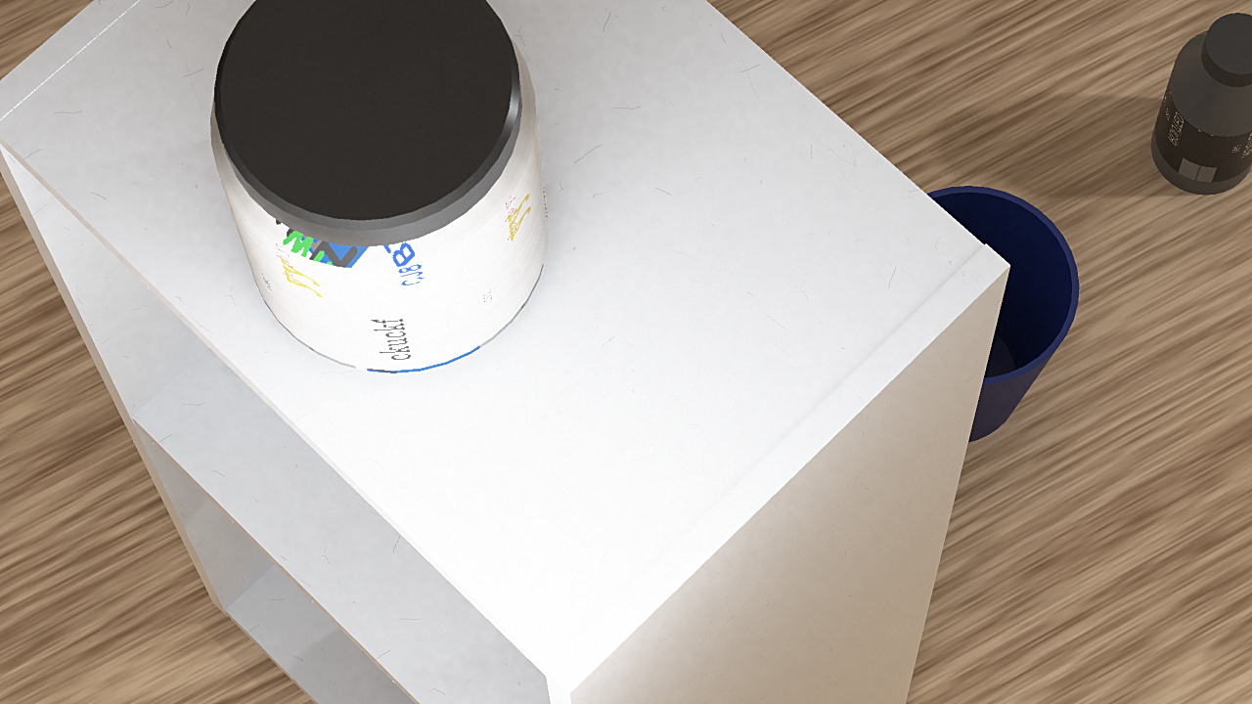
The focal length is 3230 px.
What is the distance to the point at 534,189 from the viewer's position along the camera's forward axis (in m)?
0.89

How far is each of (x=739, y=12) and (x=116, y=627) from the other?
0.42 m

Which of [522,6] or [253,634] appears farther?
[253,634]

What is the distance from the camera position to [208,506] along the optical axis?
4.368ft

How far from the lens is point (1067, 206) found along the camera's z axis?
1.51 m

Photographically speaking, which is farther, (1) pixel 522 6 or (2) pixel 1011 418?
(2) pixel 1011 418

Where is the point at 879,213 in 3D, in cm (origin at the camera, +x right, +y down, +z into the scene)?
(7.4, -4.1, 94.7)

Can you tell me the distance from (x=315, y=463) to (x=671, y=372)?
29.5 cm

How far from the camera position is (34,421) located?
4.874ft

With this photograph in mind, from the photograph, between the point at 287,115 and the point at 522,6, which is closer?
the point at 287,115

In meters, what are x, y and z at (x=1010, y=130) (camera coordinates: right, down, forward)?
(0.182, -0.105, 1.528)

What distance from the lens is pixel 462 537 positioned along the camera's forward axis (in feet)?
3.00

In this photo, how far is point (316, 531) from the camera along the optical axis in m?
1.19

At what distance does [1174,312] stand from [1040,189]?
0.09 metres

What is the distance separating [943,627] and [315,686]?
28.0 cm

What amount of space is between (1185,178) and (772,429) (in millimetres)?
627

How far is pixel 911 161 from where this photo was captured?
152.3 centimetres

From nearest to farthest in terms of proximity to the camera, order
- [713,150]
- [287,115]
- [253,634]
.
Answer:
[287,115], [713,150], [253,634]

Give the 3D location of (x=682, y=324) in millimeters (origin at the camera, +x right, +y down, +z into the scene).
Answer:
(16, -8, 936)

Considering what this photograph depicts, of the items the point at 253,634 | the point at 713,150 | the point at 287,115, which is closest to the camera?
the point at 287,115

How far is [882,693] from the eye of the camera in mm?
1339

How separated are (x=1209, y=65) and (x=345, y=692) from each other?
470 millimetres

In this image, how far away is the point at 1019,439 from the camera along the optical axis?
1473 mm
